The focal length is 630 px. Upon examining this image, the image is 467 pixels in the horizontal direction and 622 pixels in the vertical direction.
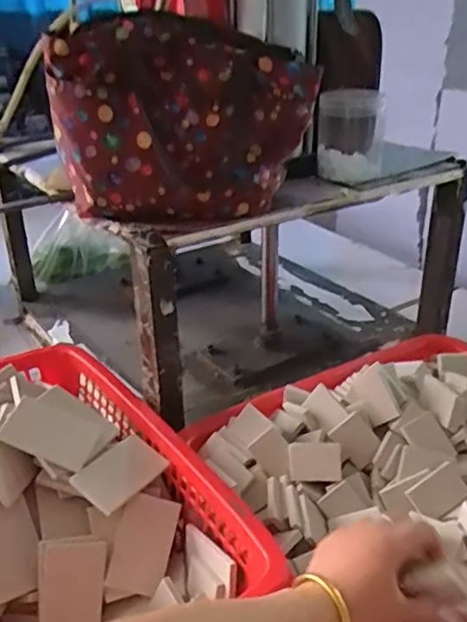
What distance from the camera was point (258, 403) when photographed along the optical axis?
75.3cm

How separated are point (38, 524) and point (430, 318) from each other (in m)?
0.635

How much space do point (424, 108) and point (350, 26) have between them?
23.01 inches

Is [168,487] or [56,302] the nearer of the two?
[168,487]

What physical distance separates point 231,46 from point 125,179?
6.88 inches

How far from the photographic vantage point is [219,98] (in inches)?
24.27

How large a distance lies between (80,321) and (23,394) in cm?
44.2

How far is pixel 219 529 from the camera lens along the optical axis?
1.887ft

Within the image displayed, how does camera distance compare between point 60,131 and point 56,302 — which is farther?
point 56,302

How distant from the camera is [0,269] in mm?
1246

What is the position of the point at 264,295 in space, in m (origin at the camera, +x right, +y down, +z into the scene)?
(0.046, -0.023, 0.926)

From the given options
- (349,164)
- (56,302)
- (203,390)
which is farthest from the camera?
(56,302)

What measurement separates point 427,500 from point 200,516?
0.224 m

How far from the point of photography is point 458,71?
4.529 feet

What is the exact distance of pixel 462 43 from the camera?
1.330m

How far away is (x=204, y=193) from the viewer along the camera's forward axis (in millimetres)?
644

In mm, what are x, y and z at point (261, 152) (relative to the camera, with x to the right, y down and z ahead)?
(29, -163, 652)

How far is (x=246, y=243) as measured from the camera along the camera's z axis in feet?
4.283

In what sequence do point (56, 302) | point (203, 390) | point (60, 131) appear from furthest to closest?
point (56, 302) > point (203, 390) > point (60, 131)

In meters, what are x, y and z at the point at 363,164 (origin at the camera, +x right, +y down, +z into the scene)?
(0.166, -0.186, 0.801)

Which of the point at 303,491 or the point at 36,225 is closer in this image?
the point at 303,491

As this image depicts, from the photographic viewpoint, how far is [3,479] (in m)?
0.610

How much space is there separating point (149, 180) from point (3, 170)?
0.349m
